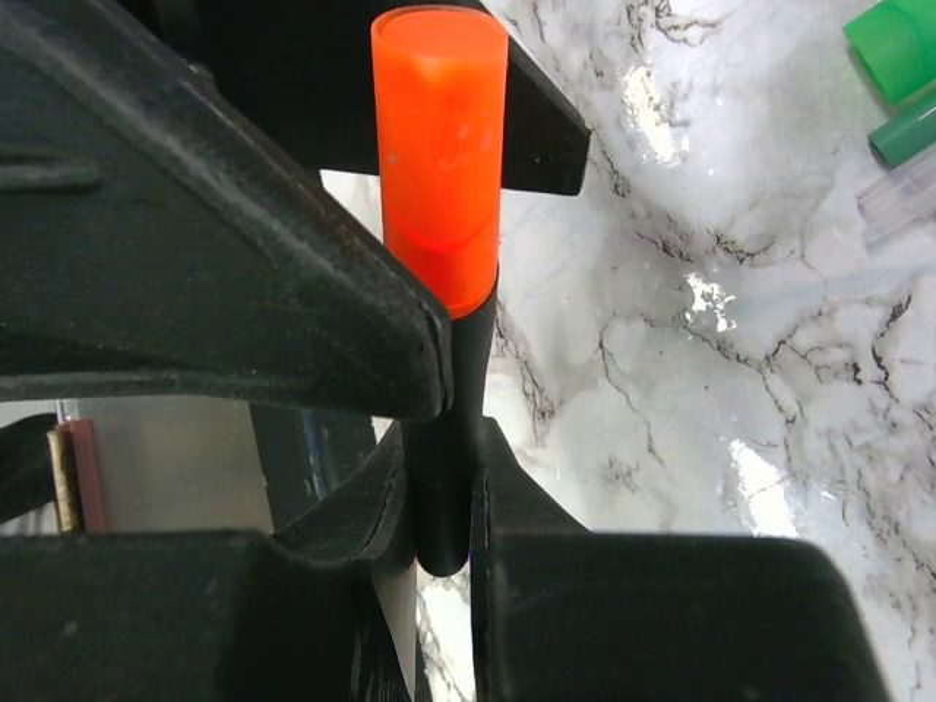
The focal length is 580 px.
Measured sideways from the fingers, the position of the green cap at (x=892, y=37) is 118 mm to the right.
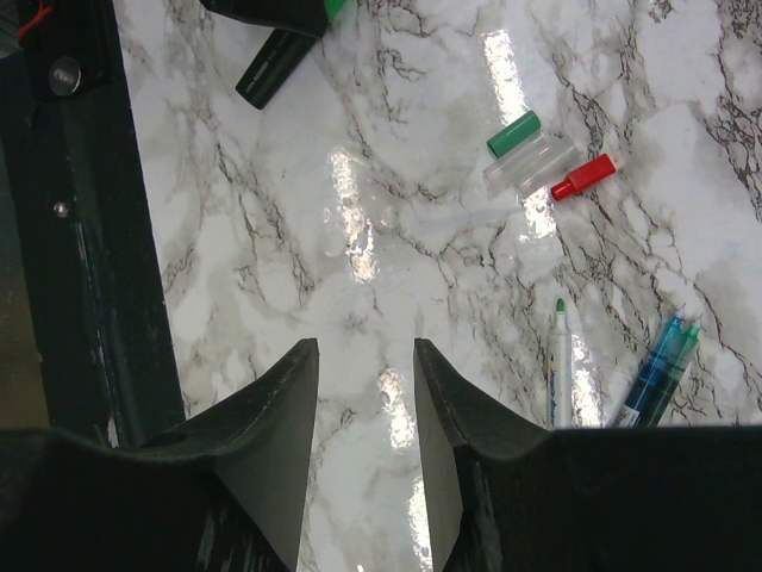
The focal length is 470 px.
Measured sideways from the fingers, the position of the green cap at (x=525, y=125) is 88 mm to the right.
